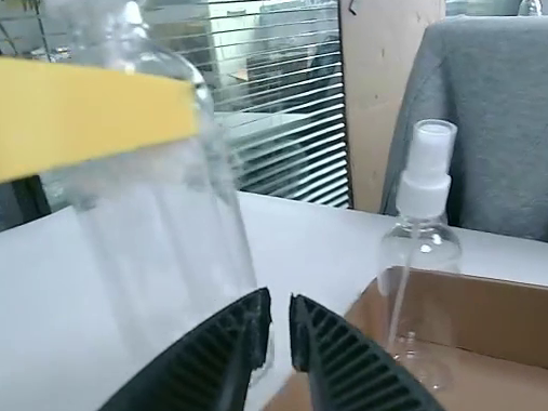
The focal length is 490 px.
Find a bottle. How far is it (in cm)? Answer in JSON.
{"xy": [423, 243], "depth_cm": 25.2}
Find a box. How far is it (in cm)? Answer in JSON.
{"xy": [540, 358], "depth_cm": 28.6}
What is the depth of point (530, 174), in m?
0.47
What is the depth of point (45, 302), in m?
0.44
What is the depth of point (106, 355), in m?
0.35
